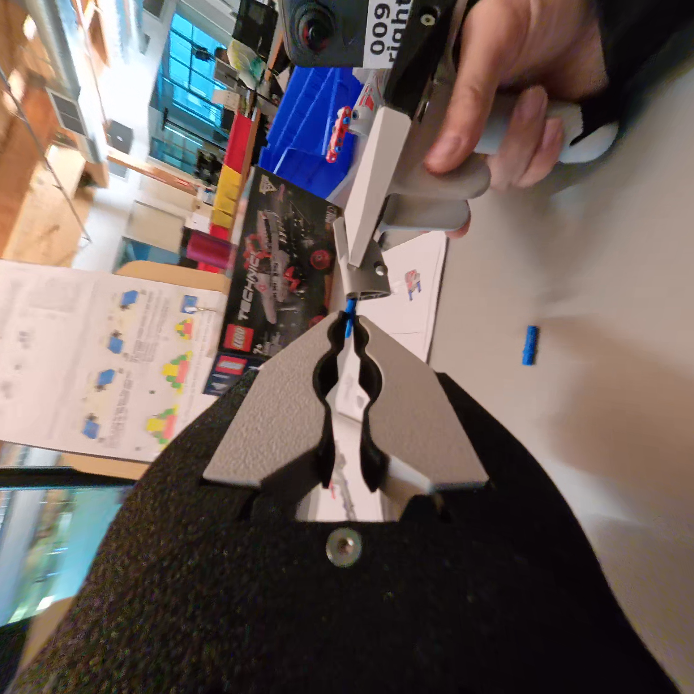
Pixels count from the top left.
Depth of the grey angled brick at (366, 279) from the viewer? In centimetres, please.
13.6
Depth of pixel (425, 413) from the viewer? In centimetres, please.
8.1
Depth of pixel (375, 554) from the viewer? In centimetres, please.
4.9
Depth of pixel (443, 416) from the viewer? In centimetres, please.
8.0
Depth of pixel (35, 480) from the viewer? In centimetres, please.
64.6
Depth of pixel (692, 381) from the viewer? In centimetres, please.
12.0
